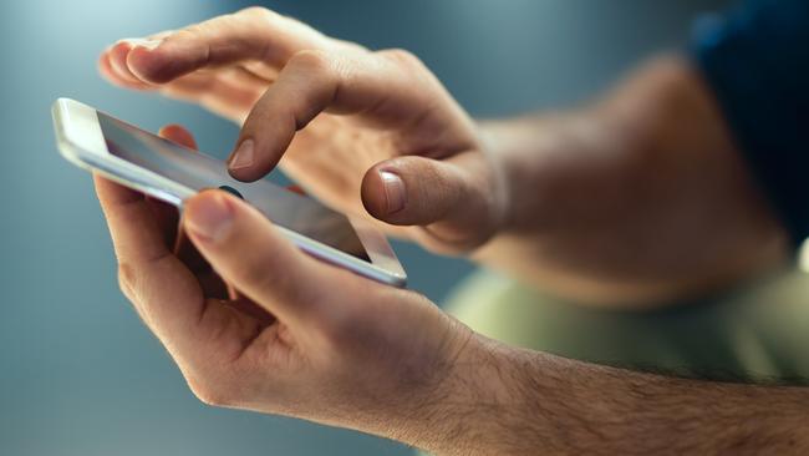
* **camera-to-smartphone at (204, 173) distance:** 47.5 centimetres.
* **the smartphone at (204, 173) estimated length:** 13.0 centimetres.
